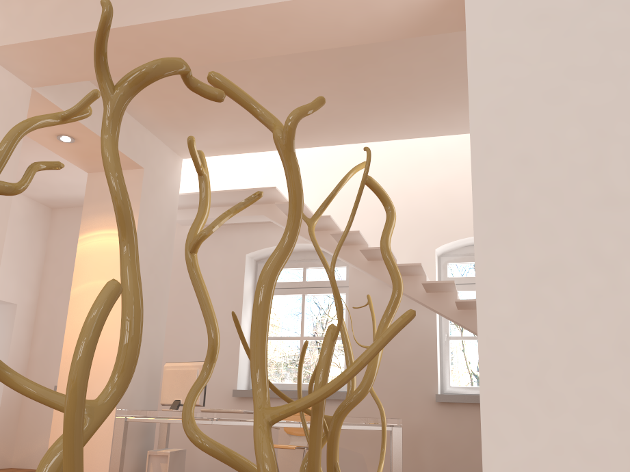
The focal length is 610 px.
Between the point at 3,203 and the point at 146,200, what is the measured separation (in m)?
1.81

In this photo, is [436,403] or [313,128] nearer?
[313,128]

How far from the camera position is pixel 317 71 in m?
4.85

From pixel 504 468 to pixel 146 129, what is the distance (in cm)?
605

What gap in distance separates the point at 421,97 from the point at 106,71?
16.1 ft

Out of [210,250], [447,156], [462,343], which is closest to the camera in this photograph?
[447,156]

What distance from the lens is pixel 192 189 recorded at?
794 cm

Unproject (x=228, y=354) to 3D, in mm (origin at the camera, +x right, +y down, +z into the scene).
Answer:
(-1025, 1402, 7151)

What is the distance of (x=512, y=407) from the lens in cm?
26

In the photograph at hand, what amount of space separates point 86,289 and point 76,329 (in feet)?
1.24

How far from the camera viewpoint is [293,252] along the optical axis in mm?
7668

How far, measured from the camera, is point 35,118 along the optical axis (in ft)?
1.76

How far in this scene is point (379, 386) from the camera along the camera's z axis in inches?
258

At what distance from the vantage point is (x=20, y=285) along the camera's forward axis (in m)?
7.83

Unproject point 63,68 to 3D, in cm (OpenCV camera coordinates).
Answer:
(-172, -115, 420)

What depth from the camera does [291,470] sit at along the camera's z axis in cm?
657

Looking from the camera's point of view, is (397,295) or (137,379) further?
(137,379)

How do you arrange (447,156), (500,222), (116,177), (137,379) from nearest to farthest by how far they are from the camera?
1. (500,222)
2. (116,177)
3. (137,379)
4. (447,156)

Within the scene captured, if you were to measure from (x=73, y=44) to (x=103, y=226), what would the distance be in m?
2.26

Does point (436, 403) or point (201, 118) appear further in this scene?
point (436, 403)

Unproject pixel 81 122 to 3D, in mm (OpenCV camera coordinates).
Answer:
(-1909, -926, 4998)

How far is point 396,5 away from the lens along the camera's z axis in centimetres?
343

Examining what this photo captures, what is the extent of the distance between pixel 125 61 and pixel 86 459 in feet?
11.0
